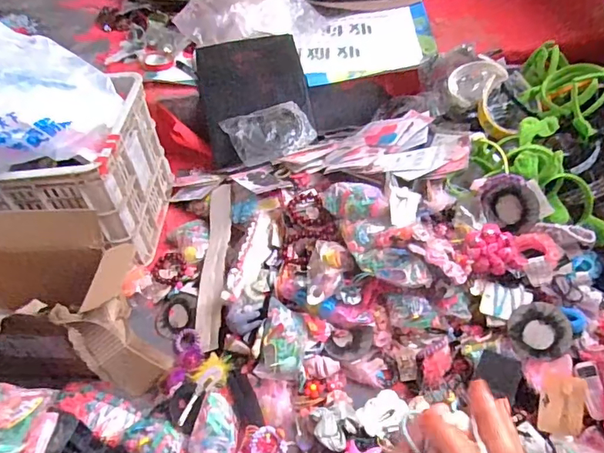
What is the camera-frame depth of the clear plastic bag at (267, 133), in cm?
120.3
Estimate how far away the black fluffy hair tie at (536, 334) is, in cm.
79.7
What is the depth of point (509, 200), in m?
0.84
